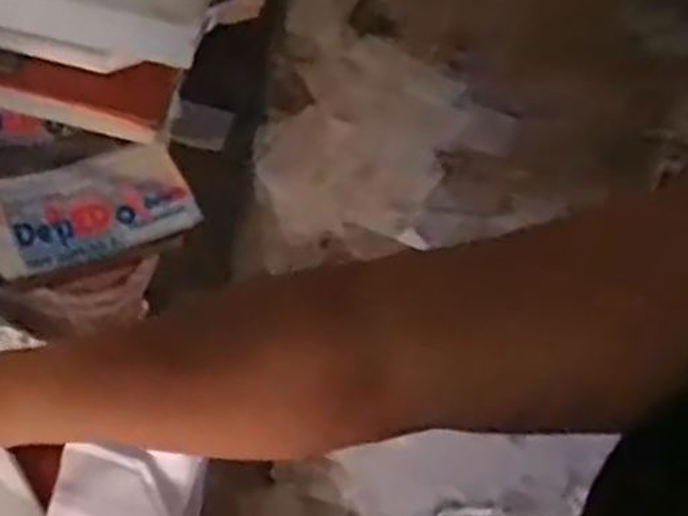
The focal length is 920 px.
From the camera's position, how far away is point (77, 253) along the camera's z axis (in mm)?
1095

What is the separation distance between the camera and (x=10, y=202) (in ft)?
3.454

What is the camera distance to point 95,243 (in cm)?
110.9

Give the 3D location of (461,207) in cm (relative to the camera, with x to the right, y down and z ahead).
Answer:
(22.3, -10.9, 206.5)

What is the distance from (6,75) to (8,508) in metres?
0.368

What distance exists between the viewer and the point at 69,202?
1095mm

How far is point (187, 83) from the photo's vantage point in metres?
1.860

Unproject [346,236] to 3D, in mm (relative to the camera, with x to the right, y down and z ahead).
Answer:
(-7, -46, 1902)

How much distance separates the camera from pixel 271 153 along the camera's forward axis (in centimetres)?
191.4

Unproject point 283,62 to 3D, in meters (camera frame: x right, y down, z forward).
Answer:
(-0.137, -0.431, 2.057)

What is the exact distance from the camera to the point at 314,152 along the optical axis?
1.982 meters

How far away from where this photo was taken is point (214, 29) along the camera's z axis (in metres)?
1.933

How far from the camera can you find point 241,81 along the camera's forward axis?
6.440 feet
